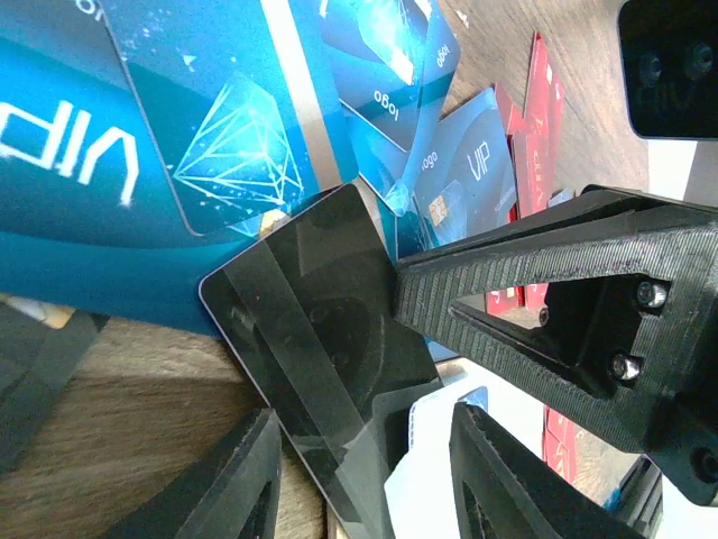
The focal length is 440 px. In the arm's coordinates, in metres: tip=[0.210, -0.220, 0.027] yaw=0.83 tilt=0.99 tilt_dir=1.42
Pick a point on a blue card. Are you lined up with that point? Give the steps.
Blue card: pixel (467, 180)
Going straight down, the gripper lands at: (318, 422)
Offset right in the picture: about 0.085 m
Offset up in the picture: about 0.075 m
Picture right, in the arm's axes = (cos(yaw), sin(yaw)) = (cos(0.83), sin(0.83)) = (0.675, 0.738)
Picture up, in the arm's axes = (-sin(yaw), cos(yaw)) = (-0.738, 0.675)
Move = offset right * picture right + offset up * picture up = 0.085 * (0.675, 0.738) + 0.075 * (-0.738, 0.675) = (0.002, 0.113) m
Goal = tip + move = (0.210, -0.220) + (0.002, 0.113) = (0.212, -0.107) m
Distance to move = sqrt(0.002^2 + 0.113^2) = 0.113 m
Lined up (within 0.02 m)? 0.113 >= 0.02, so no
